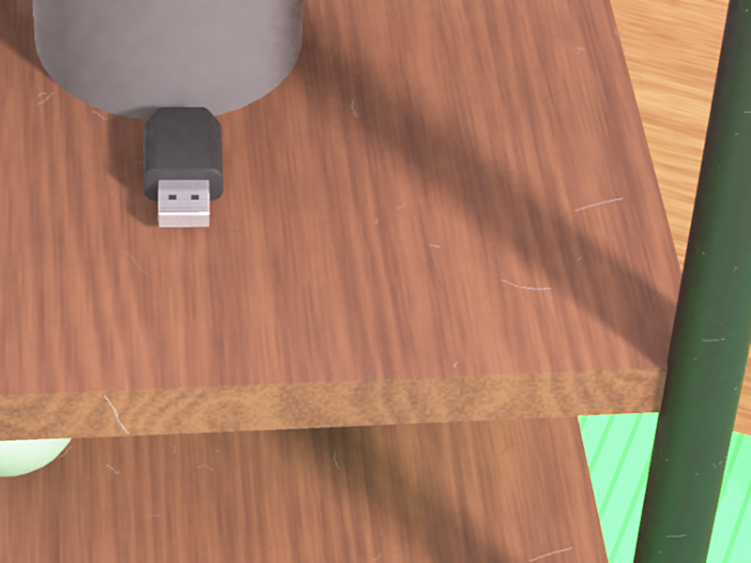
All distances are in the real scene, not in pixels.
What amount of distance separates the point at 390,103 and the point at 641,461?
1.628 feet

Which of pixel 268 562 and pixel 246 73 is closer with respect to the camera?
pixel 246 73

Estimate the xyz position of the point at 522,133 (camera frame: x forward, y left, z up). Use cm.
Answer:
(66.3, -3.7, 3.7)

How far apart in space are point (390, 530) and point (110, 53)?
0.169 meters

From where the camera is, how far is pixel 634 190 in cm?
65.0

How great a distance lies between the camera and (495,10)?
0.699 m

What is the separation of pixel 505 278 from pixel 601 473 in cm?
51.7

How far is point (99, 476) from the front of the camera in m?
0.750

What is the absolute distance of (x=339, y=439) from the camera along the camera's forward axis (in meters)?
0.764

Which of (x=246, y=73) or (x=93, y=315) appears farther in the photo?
(x=246, y=73)

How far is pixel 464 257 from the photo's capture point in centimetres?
63.0

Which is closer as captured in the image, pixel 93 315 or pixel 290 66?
pixel 93 315

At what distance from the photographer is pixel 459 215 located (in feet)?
2.102

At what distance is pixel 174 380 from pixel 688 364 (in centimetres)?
11.5

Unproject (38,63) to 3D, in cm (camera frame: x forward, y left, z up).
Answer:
(67.5, 8.5, 5.5)

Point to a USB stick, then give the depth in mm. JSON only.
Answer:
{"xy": [183, 164], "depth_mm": 634}

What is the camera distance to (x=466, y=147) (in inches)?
25.93

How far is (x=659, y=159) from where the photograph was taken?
58.97 inches
